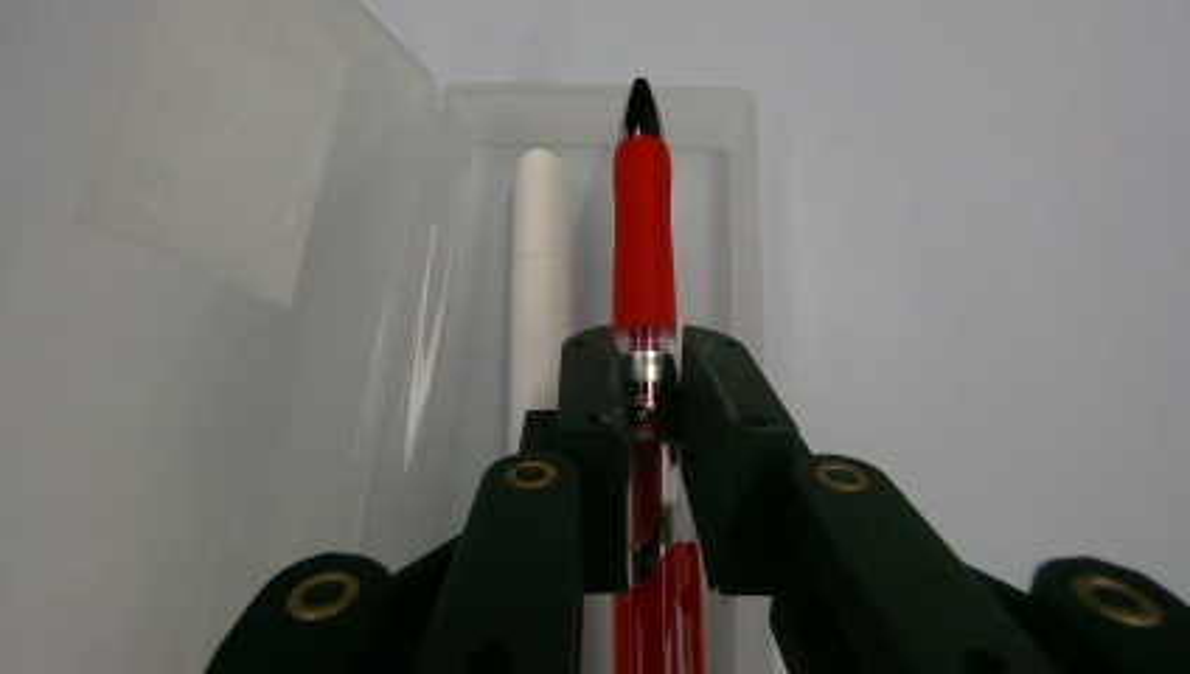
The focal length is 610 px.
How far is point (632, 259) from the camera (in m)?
0.094
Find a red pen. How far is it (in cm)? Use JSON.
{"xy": [644, 240], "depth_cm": 9.5}
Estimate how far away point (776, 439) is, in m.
0.070
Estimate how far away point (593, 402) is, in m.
0.077
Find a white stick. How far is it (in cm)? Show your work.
Position in the image: (540, 282)
Endpoints: (513, 300), (572, 301)
Size in pixels = √((572 - 513)² + (301 - 300)²) = 59 px
True size ≈ 1.3 cm
Distance = focal length × true size / size in pixels = 610 × 1.3 / 59 = 13.4 cm
